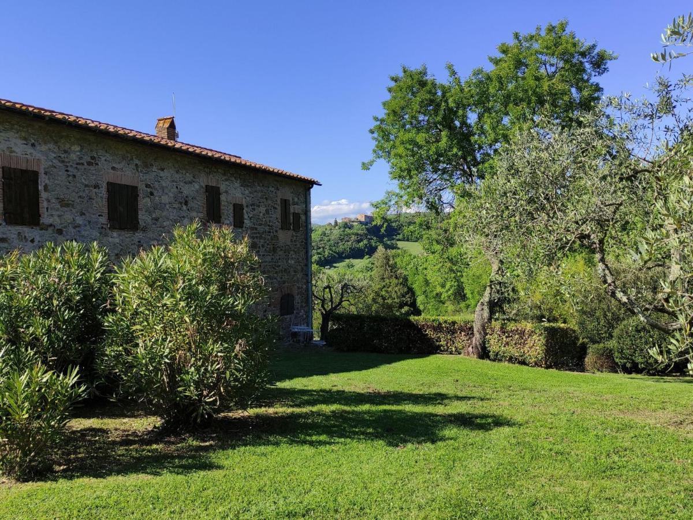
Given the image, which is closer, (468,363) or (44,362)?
(44,362)

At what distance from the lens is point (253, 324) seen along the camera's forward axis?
6.91 metres

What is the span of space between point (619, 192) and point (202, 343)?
6733 mm

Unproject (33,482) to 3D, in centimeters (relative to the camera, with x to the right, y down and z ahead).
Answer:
(-334, 237, 486)

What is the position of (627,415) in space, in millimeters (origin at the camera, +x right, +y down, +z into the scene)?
(4987, 2762, 8086)

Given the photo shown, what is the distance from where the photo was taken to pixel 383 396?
9492mm

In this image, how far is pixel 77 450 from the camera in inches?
233

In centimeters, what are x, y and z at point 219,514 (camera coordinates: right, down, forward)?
(-118, 235, 421)

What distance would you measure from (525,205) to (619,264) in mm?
6958

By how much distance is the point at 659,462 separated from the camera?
573cm

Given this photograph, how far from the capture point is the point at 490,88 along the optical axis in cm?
1720

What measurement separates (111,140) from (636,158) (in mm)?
12000

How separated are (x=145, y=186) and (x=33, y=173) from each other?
9.47 feet

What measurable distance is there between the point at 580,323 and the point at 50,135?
17.0m

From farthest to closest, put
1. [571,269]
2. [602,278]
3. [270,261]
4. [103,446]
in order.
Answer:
1. [270,261]
2. [571,269]
3. [602,278]
4. [103,446]

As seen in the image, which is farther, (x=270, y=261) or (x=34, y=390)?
(x=270, y=261)

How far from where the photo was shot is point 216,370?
6215mm

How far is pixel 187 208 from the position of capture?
1420cm

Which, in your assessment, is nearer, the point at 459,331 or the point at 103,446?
the point at 103,446

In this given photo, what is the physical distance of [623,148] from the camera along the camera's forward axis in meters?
7.41

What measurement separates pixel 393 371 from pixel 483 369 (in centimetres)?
301

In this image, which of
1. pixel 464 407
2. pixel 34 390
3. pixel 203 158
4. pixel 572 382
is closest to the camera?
pixel 34 390

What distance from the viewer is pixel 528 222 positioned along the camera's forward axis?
7914 mm
